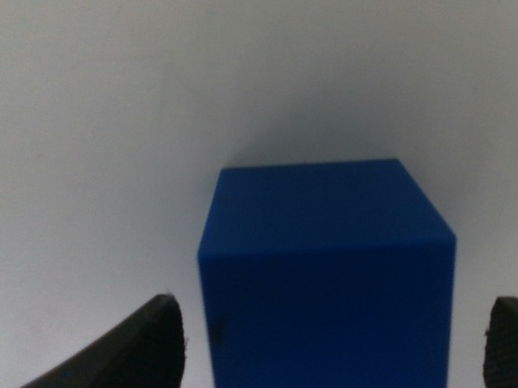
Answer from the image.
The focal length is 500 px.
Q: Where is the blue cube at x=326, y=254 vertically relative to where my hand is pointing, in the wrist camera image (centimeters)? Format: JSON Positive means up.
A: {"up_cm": 3.0}
